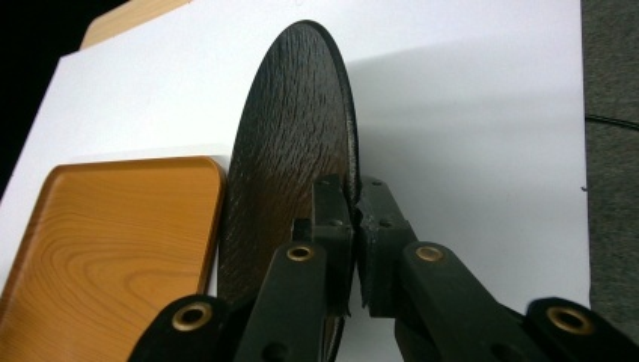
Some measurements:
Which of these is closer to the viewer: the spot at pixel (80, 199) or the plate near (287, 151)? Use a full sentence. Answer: For the spot at pixel (80, 199) versus the plate near (287, 151), closer to the camera is the plate near (287, 151).
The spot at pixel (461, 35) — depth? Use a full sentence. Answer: Measured from the camera, the spot at pixel (461, 35) is 217 mm away.
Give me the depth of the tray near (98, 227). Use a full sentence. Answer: The tray near (98, 227) lies at roughly 378 mm from the camera.
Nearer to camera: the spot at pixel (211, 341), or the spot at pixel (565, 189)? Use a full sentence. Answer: Out of the spot at pixel (211, 341) and the spot at pixel (565, 189), closest to the camera is the spot at pixel (211, 341).
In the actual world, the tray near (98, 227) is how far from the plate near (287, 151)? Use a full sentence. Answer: The tray near (98, 227) and the plate near (287, 151) sit about 315 mm from each other.
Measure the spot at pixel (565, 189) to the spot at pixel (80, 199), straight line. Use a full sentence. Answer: From the spot at pixel (565, 189) to the spot at pixel (80, 199) it is 506 mm.
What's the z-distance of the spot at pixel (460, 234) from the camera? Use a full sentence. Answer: In camera coordinates, the spot at pixel (460, 234) has a depth of 183 mm.
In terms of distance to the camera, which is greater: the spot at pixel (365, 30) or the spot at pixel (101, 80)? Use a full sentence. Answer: As for the spot at pixel (365, 30) and the spot at pixel (101, 80), the farther away is the spot at pixel (101, 80).
